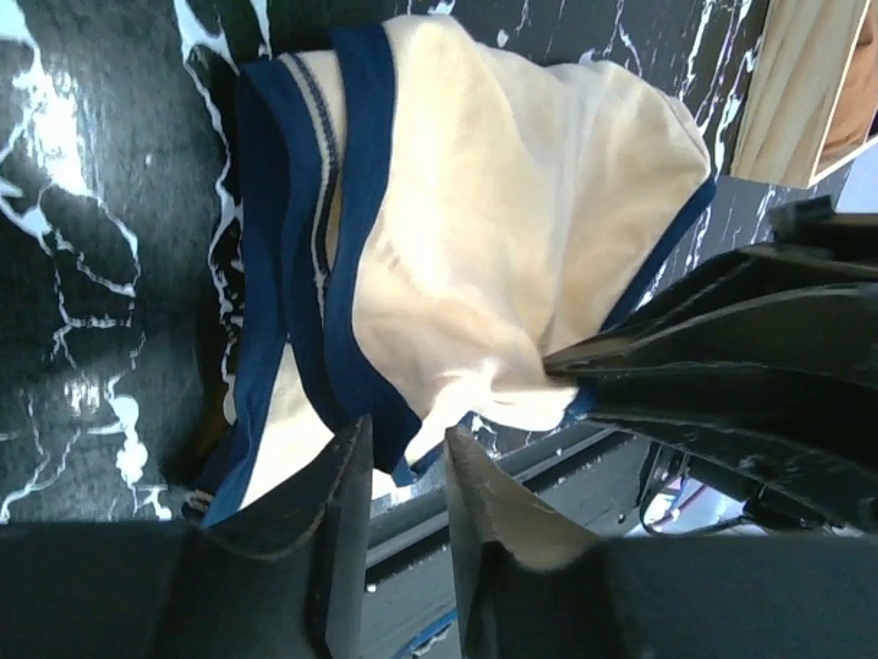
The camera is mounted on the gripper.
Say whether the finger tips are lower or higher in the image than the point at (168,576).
higher
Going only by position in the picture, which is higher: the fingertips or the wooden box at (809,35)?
the wooden box at (809,35)
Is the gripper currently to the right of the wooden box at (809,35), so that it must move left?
no
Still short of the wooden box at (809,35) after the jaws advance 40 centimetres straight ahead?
no
